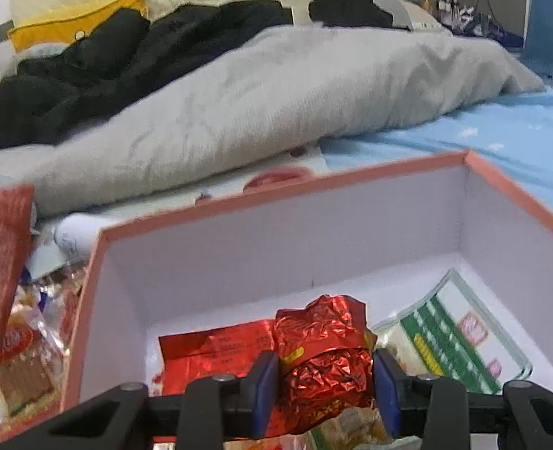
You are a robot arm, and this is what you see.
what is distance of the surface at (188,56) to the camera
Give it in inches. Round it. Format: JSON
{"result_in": 30}
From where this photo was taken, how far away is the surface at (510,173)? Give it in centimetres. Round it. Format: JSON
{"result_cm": 52}
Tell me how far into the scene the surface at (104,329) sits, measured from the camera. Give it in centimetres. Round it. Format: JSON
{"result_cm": 28}
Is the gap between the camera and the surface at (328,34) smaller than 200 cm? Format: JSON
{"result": true}
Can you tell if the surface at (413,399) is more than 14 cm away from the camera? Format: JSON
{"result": false}
